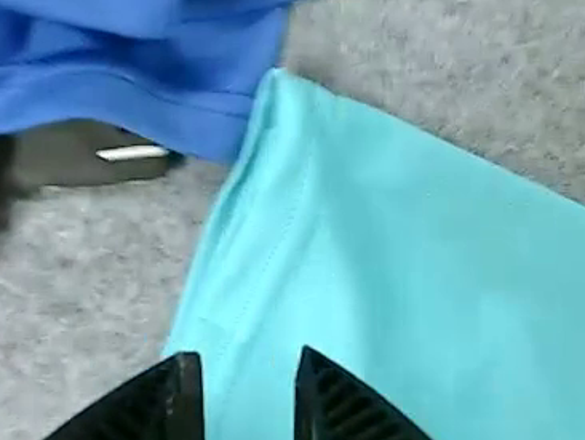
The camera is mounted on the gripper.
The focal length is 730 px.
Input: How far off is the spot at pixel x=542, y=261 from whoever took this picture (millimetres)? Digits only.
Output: 224
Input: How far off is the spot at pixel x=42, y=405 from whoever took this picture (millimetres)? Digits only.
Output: 216
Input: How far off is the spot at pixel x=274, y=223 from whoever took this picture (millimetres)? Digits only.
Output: 205
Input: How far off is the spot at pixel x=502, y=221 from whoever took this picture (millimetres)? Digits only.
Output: 219
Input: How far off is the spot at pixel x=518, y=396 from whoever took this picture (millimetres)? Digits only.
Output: 233
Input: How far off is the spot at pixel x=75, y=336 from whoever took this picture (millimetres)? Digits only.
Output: 212
